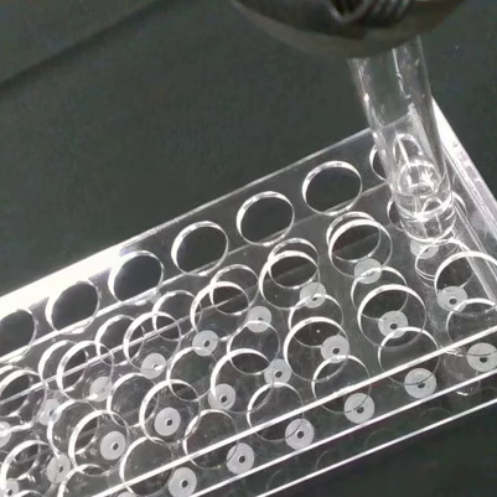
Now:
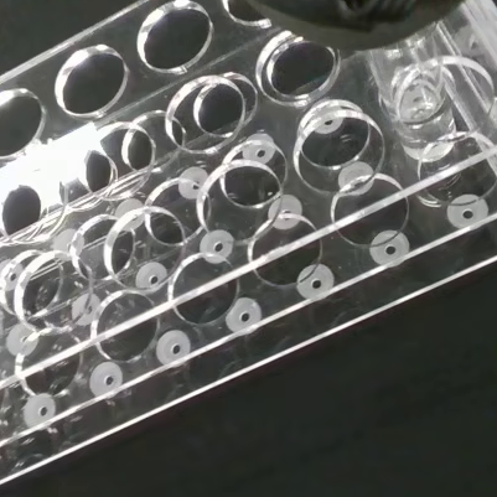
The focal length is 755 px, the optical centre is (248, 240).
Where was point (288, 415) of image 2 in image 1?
out of view
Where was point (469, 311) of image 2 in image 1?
[485, 438]
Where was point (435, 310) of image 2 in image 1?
[457, 436]
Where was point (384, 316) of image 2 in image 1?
[416, 440]
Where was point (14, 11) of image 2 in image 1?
[104, 170]
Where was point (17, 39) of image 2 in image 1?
[107, 193]
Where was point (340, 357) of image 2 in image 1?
[379, 473]
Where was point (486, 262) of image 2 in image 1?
out of view
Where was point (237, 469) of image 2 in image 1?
out of view
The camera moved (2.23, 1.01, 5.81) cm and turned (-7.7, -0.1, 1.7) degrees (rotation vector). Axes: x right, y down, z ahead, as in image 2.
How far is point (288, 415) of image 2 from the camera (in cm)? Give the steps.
Match in image 1: out of view, so can't triangulate
Depth by eye ≈ 21.7 cm
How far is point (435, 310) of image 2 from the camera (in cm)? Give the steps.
Match in image 1: (457, 436)
Lens distortion: small
With the camera's turn undone = (457, 436) rotated by (7.7, 0.1, -1.7) degrees = (457, 325)
Disparity in x = 457 - 435 = 22 px
Pixels from centre = 457 - 248 = 209 px
Depth = (focal length * move right - pixels from centre * move ahead) / disparity = (755 * 2.23 - 209 * 5.81) / 22 = (1683.65 - 1214.29) / 22 = 469.36 / 22 = 21.3 cm
